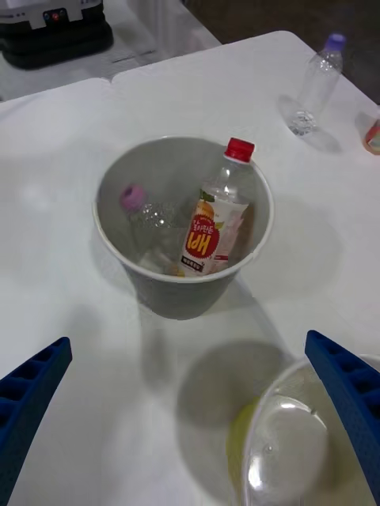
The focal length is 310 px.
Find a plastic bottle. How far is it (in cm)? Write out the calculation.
Location: (322, 73)
Edge pixels: (304, 78), (333, 90)
Size in the image = √((333 - 304)² + (90 - 78)²) = 31 px
Real size ≈ 6.5 cm
Distance from the camera = focal length · real size / size in the image = 310 · 6.5 / 31 = 65.0 cm
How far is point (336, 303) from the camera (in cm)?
55.1
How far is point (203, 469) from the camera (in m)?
0.426
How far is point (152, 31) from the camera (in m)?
2.291
